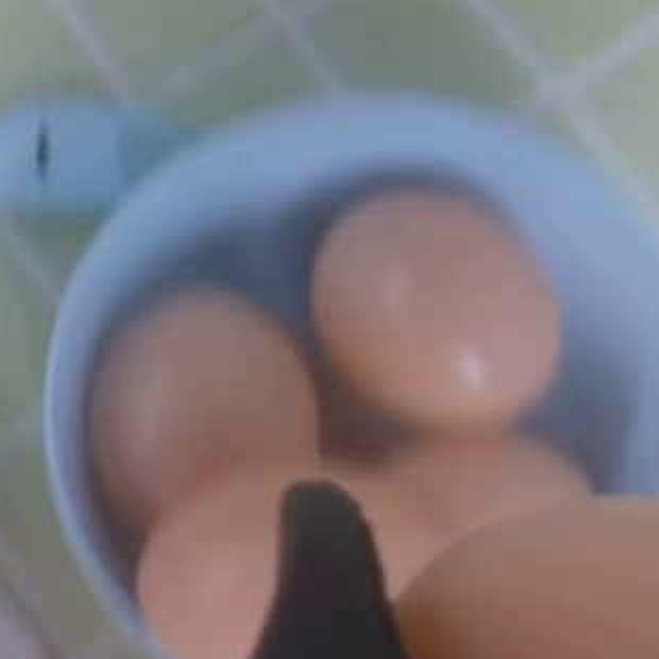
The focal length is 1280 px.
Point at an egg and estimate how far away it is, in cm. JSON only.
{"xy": [432, 300], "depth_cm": 24.0}
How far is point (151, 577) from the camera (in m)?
0.222
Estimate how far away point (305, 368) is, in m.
0.252
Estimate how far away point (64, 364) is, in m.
0.243
